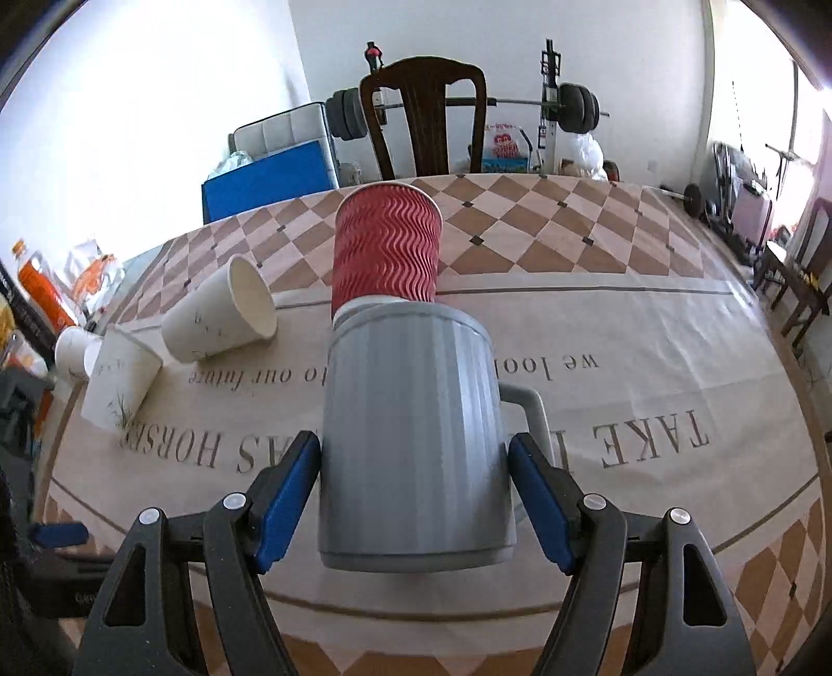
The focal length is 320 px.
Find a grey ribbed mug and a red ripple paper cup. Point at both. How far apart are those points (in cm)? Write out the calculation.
Grey ribbed mug: pixel (416, 442), depth ~ 9.3 cm
Red ripple paper cup: pixel (388, 250), depth ~ 19.6 cm
Offset across the image ~ 9.3 cm
Depth offset = 19.6 - 9.3 = 10.3 cm
Distance = sqrt(offset across the image**2 + depth offset**2) = sqrt(9.3**2 + 10.3**2) = 13.9 cm
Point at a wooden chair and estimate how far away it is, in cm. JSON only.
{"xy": [424, 120], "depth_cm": 88.4}
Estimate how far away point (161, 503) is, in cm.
16.7
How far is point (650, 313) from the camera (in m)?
0.223
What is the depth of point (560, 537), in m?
0.065
